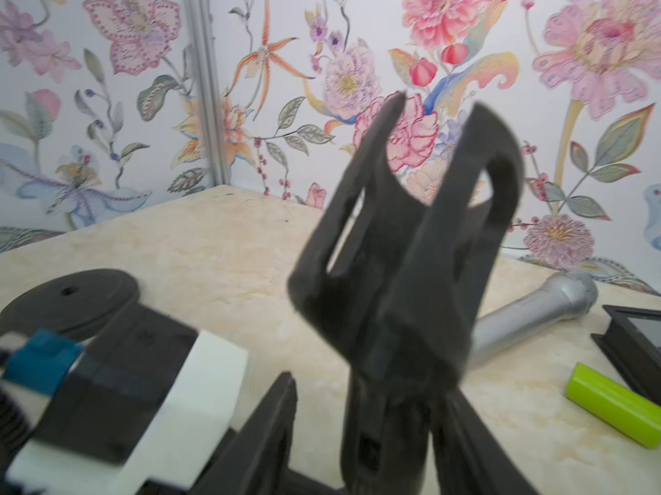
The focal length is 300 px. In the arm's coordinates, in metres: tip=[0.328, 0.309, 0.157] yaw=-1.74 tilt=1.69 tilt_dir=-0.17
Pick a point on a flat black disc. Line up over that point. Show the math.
Flat black disc: pixel (65, 296)
Spot straight below the gripper: (364, 392)
Gap right in the image ≈ -0.323 m
Gap up in the image ≈ 0.212 m
Image right, in the arm's axes = (cos(yaw), sin(yaw)) = (cos(-1.74), sin(-1.74)) = (-0.168, -0.986)
Image up, in the arm's axes = (-sin(yaw), cos(yaw)) = (0.986, -0.168)
Move = gap right * image right + gap up * image up = -0.323 * (-0.168, -0.986) + 0.212 * (0.986, -0.168) = (0.263, 0.283) m
Target = tip + move = (0.328, 0.309) + (0.263, 0.283) = (0.591, 0.592) m
Distance to move = sqrt(0.263^2 + 0.283^2) = 0.386 m
Lined up already (within 0.02 m)? 0.386 >= 0.02, so no
